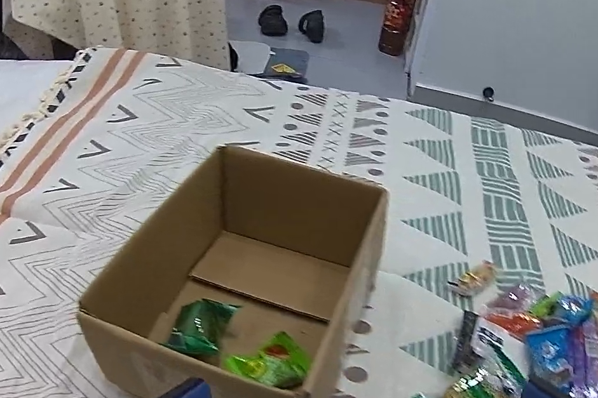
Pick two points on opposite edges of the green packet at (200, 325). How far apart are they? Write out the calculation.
Real span: about 3.5 cm
Endpoints: (178, 314), (222, 336)
Span in pixels = sqrt((222 - 178)^2 + (336 - 314)^2) = 49 px
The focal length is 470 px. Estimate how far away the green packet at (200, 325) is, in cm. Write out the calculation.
Depth = focal length * real span / span in pixels = 470 * 3.5 / 49 = 33.6 cm
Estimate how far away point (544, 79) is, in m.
1.553
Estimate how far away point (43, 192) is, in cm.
44.1
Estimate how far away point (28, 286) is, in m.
0.361
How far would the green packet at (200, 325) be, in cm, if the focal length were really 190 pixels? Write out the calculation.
Depth = focal length * real span / span in pixels = 190 * 3.5 / 49 = 13.6 cm
